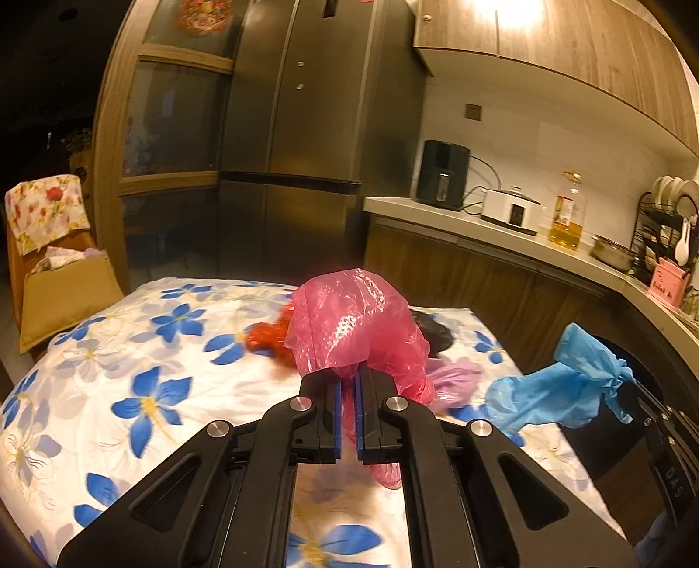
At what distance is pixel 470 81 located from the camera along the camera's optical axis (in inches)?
39.31

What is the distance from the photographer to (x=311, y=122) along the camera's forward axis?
30.81 inches

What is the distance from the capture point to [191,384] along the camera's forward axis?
242mm

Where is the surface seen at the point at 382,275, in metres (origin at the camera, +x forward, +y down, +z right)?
(0.984, -0.039, 0.128)

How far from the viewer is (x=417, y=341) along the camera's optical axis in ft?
0.393

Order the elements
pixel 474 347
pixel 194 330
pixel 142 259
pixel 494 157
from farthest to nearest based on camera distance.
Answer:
pixel 494 157, pixel 142 259, pixel 474 347, pixel 194 330

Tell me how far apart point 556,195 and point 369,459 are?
4.815 feet

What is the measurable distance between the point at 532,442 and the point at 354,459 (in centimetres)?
21.5

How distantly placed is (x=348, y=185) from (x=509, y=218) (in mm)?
628

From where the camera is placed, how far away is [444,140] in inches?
46.53

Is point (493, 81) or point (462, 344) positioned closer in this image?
point (462, 344)

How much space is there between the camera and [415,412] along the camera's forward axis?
0.236 ft

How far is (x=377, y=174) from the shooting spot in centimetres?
94.0

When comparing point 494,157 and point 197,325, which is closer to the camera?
point 197,325

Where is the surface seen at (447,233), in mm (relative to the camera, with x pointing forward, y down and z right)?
(823, -172, 324)

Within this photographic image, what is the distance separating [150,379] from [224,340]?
121mm

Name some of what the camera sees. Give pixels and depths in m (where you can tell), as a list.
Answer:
- red net scrap (266,334)
- cardboard box (65,297)
- crumpled pink plastic bag (349,323): 0.098 m
- purple bag (455,379): 0.266 m

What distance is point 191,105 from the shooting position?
0.873 metres
